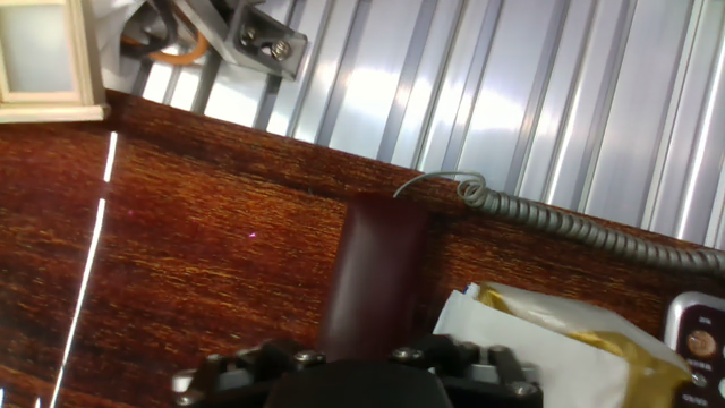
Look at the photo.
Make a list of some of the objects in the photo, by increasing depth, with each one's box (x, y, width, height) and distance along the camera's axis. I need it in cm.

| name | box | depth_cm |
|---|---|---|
| dark red case | [318, 194, 110, 168] | 27.3 |
| wooden frame | [0, 0, 108, 124] | 29.0 |
| metal bracket | [174, 0, 134, 79] | 29.6 |
| coiled gray cord | [394, 171, 331, 104] | 29.9 |

